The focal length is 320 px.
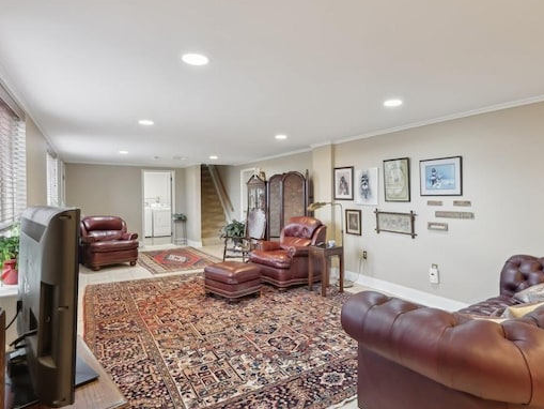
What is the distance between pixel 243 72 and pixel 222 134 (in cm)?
241

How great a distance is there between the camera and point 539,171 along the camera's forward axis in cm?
286

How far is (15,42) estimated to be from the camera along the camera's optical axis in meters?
1.96

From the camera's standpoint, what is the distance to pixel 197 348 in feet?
9.22

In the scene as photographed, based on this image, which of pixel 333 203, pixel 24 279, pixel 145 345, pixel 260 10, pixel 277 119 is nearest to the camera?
pixel 24 279

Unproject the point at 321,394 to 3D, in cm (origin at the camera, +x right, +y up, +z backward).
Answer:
(33, -125, -211)

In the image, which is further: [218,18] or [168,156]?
[168,156]

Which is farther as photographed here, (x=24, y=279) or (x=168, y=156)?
(x=168, y=156)

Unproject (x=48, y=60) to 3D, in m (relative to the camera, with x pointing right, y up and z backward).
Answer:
(-1.48, 0.96, -2.20)

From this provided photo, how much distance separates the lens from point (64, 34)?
6.06 feet

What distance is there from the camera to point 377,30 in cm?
170

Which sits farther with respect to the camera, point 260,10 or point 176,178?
point 176,178

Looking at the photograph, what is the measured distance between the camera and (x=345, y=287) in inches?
182

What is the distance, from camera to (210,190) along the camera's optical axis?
9.49m

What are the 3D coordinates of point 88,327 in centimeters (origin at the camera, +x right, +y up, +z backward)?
(-182, -121, -331)

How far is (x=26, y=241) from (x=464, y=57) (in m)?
2.53

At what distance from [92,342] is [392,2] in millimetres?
3403

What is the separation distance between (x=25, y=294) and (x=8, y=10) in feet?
4.60

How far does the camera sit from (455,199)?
3.53 m

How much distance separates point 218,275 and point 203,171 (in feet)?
18.5

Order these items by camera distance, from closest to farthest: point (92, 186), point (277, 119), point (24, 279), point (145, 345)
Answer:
point (24, 279), point (145, 345), point (277, 119), point (92, 186)

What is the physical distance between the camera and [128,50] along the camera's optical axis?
6.65 ft

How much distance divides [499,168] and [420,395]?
104 inches
